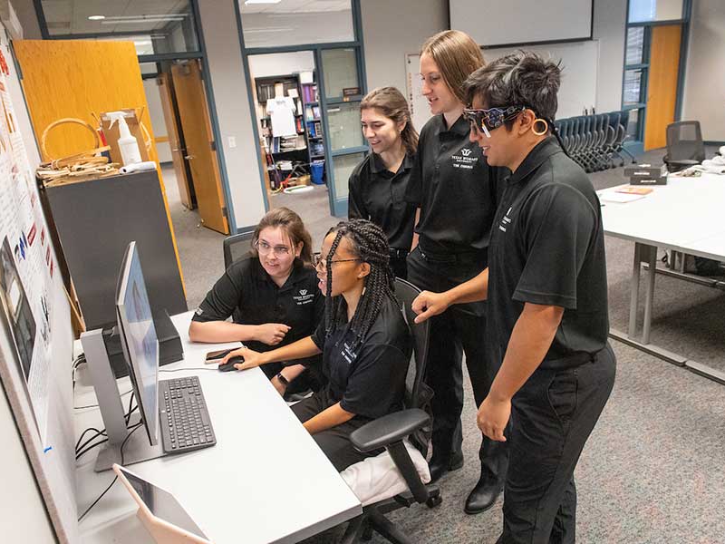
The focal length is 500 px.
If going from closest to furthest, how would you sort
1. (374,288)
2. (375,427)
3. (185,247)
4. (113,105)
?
(375,427), (374,288), (113,105), (185,247)

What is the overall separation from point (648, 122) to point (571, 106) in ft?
7.22

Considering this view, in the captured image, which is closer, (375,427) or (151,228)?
(375,427)

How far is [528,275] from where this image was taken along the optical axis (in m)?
1.09

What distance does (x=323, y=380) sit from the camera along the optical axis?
1923mm

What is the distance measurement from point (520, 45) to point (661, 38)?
10.7ft

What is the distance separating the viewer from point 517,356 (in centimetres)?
114

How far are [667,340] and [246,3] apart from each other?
6181mm

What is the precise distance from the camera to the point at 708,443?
2.18 m

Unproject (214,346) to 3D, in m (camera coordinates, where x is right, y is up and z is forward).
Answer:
(-0.55, -0.28, 1.86)

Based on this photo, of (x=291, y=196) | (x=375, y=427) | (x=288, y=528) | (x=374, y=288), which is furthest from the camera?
(x=291, y=196)

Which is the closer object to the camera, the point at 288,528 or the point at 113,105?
the point at 288,528

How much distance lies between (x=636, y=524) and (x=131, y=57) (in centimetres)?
435

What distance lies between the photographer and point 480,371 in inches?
72.7

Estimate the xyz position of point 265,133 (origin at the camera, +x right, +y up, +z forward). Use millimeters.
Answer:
(-1667, 2362, 8564)

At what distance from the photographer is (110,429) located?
52.2 inches

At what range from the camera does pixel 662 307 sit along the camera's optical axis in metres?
3.41

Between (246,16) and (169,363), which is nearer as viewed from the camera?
(169,363)

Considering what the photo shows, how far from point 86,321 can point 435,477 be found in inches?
61.5

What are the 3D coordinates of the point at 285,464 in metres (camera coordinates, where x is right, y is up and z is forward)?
(-0.19, -0.47, 1.22)

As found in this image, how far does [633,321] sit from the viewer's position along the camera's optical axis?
301cm

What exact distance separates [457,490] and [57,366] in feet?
4.92

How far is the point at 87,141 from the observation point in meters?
3.39
